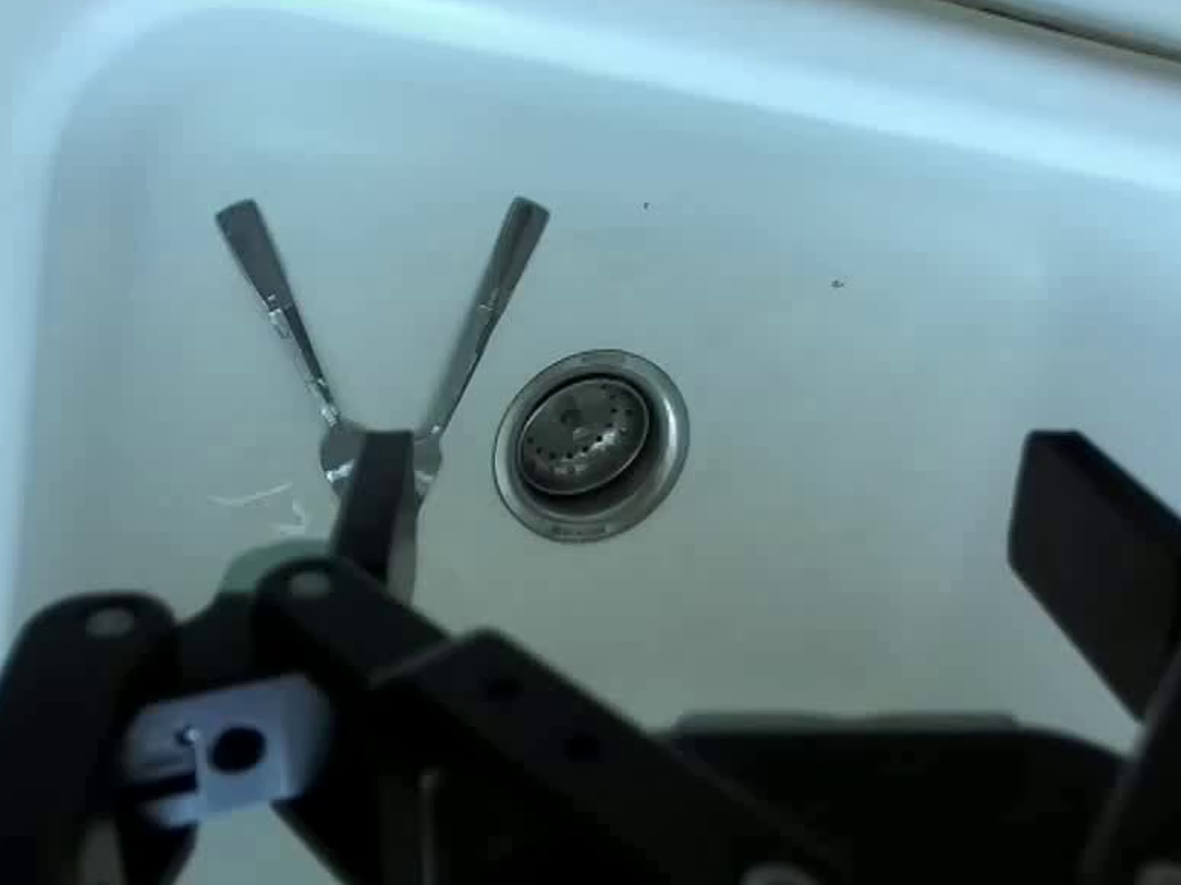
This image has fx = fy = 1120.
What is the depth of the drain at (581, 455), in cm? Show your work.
Real size ≈ 11.4 cm
Opposite edges: (518, 519), (663, 374)
Apparent size = √((663 - 518)² + (519 - 374)²) = 205 px
Distance from the camera = focal length × real size / apparent size = 1120 × 11.4 / 205 = 62.3 cm
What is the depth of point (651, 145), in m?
0.56
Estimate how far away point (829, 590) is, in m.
0.67
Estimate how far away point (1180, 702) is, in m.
0.09
